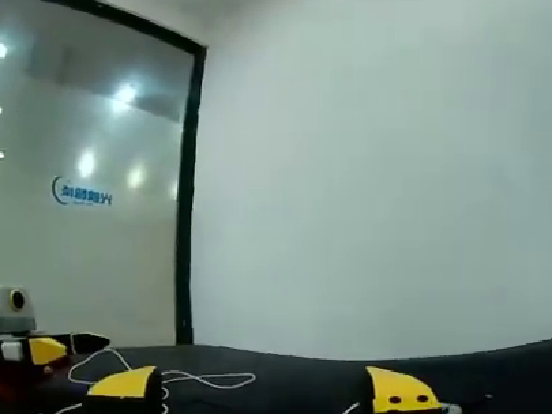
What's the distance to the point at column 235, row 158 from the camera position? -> 40.6 inches.
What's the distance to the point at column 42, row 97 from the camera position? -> 31.3 inches.
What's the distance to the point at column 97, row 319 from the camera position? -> 31.4 inches.
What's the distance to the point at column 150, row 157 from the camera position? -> 44.5 inches.
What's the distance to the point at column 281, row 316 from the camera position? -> 29.0 inches.
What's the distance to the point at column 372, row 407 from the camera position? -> 2.8 inches.
